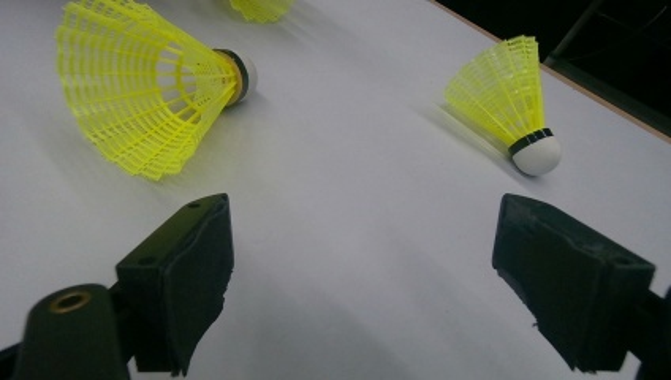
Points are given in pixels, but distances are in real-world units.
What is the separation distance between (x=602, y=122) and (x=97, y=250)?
399 mm

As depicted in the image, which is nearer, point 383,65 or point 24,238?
point 24,238

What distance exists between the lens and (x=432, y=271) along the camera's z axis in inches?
5.89

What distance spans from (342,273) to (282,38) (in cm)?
18.8

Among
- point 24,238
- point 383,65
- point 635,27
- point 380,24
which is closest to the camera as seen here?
point 24,238

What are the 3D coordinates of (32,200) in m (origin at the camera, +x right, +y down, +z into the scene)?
(-0.107, 0.004, 0.121)

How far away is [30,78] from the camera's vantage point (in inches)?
6.21

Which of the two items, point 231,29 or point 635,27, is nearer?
point 231,29

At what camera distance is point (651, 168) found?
0.921ft

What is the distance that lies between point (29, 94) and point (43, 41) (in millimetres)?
45

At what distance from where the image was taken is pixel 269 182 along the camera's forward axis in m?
0.157

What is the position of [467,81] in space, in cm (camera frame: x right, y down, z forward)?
(8.6, -7.0, 22.1)

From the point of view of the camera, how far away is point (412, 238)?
159 millimetres

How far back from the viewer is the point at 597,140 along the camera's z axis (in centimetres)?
29.0

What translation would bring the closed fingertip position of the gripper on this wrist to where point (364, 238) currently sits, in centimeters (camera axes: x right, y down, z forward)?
(0.4, 1.5, 3.9)

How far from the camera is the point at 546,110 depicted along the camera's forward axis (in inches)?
11.96

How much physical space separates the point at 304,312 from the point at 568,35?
1.651 m

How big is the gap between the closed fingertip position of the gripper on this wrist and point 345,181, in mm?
61

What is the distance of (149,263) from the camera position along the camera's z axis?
0.062 meters

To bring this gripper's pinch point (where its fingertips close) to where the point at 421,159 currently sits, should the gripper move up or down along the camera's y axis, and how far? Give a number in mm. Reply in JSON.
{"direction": "up", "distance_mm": 25}

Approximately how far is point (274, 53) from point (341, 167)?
109mm

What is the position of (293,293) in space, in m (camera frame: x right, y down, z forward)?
(-0.015, 0.038, 0.125)

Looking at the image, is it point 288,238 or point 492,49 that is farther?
point 492,49

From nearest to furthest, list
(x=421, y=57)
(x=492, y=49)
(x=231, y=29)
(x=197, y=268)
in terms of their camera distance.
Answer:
1. (x=197, y=268)
2. (x=492, y=49)
3. (x=231, y=29)
4. (x=421, y=57)

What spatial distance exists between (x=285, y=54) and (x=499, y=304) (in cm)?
19.9

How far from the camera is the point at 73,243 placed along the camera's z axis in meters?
0.115

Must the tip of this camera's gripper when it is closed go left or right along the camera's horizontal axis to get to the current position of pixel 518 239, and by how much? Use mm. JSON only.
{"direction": "right", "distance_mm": 37}
